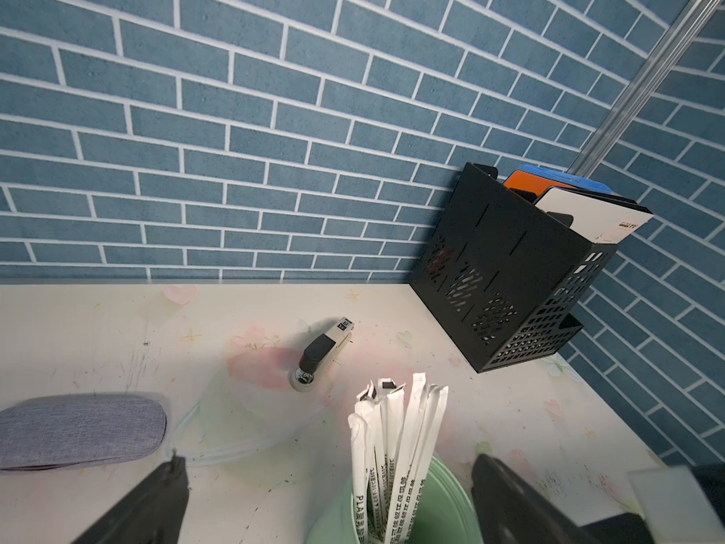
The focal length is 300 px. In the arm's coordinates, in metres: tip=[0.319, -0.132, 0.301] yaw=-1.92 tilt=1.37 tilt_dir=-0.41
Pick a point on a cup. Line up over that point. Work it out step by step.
Cup: at (454, 500)
Spot straight below the gripper: below the image
Offset right in the image ~ 0.138 m
Offset up in the image ~ 0.045 m
Image right, in the arm's axes = (cos(yaw), sin(yaw)) = (cos(-1.92), sin(-1.92)) = (-0.342, -0.940)
Image up, in the arm's axes = (-sin(yaw), cos(yaw)) = (0.940, -0.342)
Move = offset right * image right + offset up * image up = 0.138 * (-0.342, -0.940) + 0.045 * (0.940, -0.342) = (-0.005, -0.145) m
Goal = tip + move = (0.319, -0.132) + (-0.005, -0.145) = (0.314, -0.277) m
Distance to move = sqrt((-0.005)**2 + (-0.145)**2) = 0.145 m
Lined up before moving (within 0.02 m)? 0.145 >= 0.02, so no
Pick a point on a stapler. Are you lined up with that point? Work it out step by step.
Stapler: at (321, 351)
Spot straight below the gripper: below the image
Offset right in the image ~ 0.056 m
Offset up in the image ~ 0.244 m
Image right, in the arm's axes = (cos(yaw), sin(yaw)) = (cos(-1.92), sin(-1.92)) = (-0.342, -0.940)
Image up, in the arm's axes = (-sin(yaw), cos(yaw)) = (0.940, -0.342)
Move = offset right * image right + offset up * image up = 0.056 * (-0.342, -0.940) + 0.244 * (0.940, -0.342) = (0.210, -0.136) m
Goal = tip + move = (0.319, -0.132) + (0.210, -0.136) = (0.529, -0.268) m
Distance to move = sqrt(0.210**2 + (-0.136)**2) = 0.250 m
Lined up (within 0.02 m)? 0.250 >= 0.02, so no
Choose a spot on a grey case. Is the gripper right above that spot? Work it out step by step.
Grey case: at (68, 433)
Spot straight below the gripper: below the image
Offset right in the image ~ -0.199 m
Offset up in the image ~ 0.113 m
Image right, in the arm's axes = (cos(yaw), sin(yaw)) = (cos(-1.92), sin(-1.92)) = (-0.342, -0.940)
Image up, in the arm's axes = (-sin(yaw), cos(yaw)) = (0.940, -0.342)
Move = offset right * image right + offset up * image up = -0.199 * (-0.342, -0.940) + 0.113 * (0.940, -0.342) = (0.174, 0.148) m
Goal = tip + move = (0.319, -0.132) + (0.174, 0.148) = (0.493, 0.016) m
Distance to move = sqrt(0.174**2 + 0.148**2) = 0.228 m
Lined up (within 0.02 m)? 0.228 >= 0.02, so no
